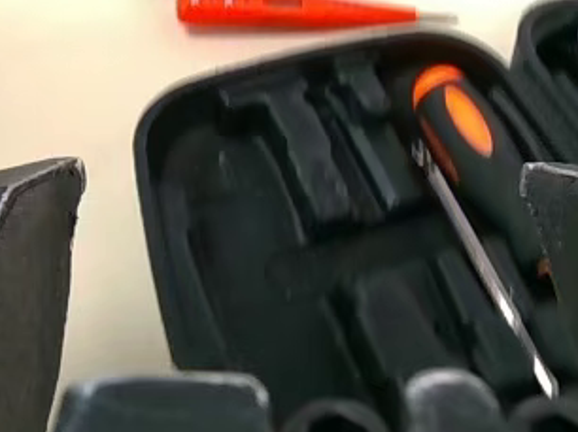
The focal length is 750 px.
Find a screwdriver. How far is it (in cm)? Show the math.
Position in the image: (240, 6)
Edges: (178, 7), (412, 7)
Span in the image = 412 - 178 = 234 px
Actual span ≈ 9.9 cm
Depth = focal length · actual span / span in the image = 750 · 9.9 / 234 = 31.7 cm
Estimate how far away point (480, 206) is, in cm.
24.0
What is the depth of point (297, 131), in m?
0.256
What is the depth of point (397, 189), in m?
0.246
